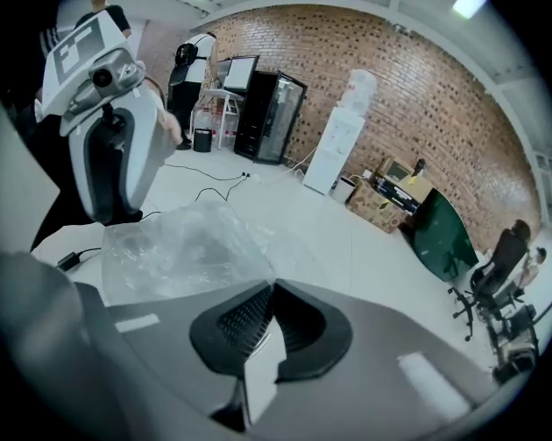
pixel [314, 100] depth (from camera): 118.6 centimetres.
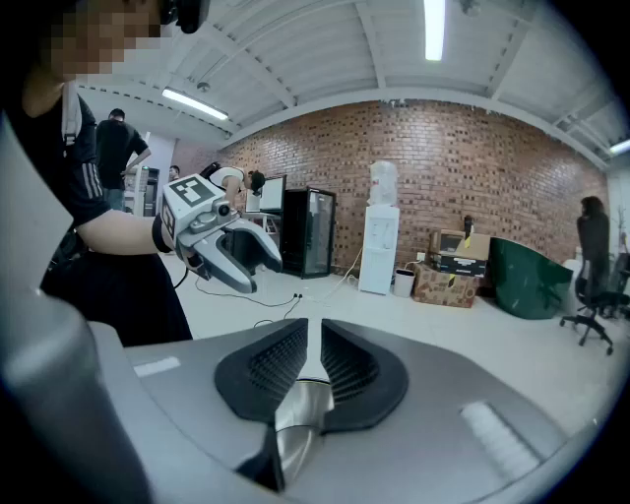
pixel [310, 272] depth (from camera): 178.6 centimetres.
